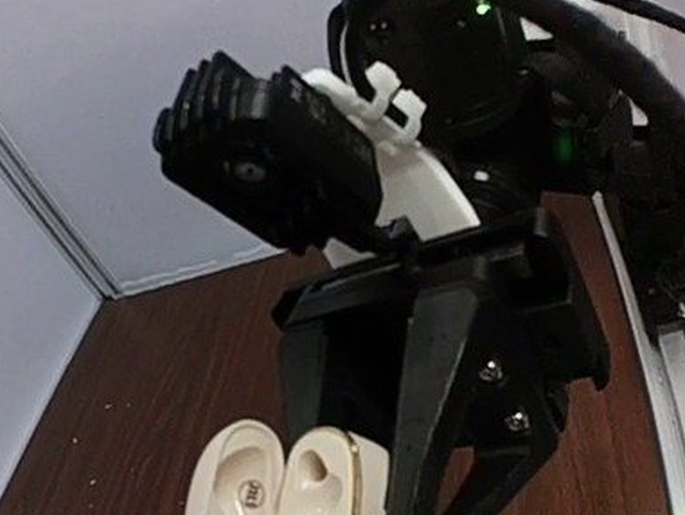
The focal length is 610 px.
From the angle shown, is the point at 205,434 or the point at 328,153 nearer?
the point at 328,153

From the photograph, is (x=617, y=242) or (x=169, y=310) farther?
(x=169, y=310)

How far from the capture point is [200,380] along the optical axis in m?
0.639

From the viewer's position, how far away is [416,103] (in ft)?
0.520

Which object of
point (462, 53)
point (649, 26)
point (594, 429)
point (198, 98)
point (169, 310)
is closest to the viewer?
point (198, 98)

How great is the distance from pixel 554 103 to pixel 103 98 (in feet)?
2.108

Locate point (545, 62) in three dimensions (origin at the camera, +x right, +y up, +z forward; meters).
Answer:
(0.091, 0.087, 0.252)

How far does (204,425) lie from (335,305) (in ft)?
1.484

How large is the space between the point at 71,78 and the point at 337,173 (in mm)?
709

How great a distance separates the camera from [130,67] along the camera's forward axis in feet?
2.295

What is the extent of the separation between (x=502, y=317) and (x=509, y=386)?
0.018 metres

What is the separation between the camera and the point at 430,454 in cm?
13.3

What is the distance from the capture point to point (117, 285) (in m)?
0.947

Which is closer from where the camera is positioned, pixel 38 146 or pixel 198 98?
pixel 198 98

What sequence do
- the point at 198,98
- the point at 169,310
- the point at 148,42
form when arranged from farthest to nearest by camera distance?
the point at 169,310 > the point at 148,42 > the point at 198,98

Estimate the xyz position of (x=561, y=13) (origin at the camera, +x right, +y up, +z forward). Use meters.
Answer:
(0.032, 0.035, 0.079)

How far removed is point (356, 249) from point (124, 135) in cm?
67.7

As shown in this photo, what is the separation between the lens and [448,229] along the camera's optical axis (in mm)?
177

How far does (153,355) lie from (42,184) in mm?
342

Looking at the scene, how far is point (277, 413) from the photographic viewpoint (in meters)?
0.555

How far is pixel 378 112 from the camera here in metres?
0.150

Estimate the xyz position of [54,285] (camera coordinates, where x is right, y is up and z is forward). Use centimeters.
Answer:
(-43.4, -3.8, 84.4)

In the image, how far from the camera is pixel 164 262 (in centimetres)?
89.7
